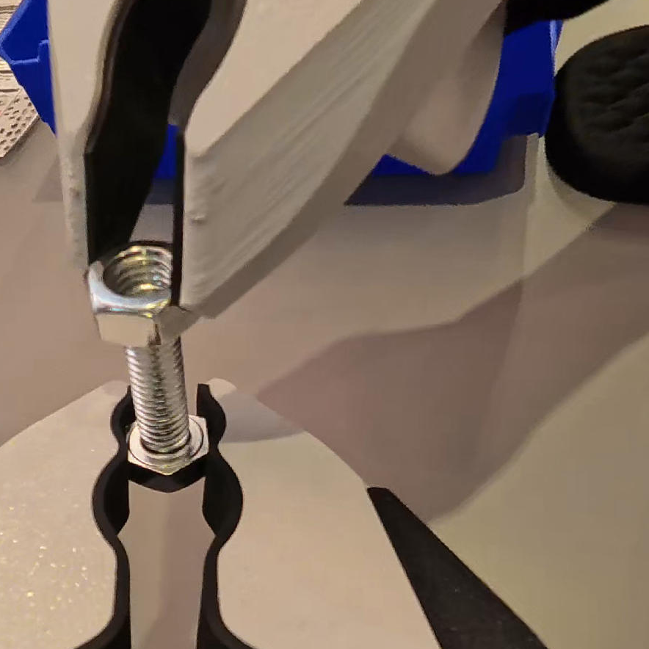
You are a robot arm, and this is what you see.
Point <147, 236> lies at roughly 14.7 inches from the camera.
Point <525, 263> lies at roughly 13.3 inches from the camera.
Point <232, 31> lies at roughly 2.9 inches from the camera.
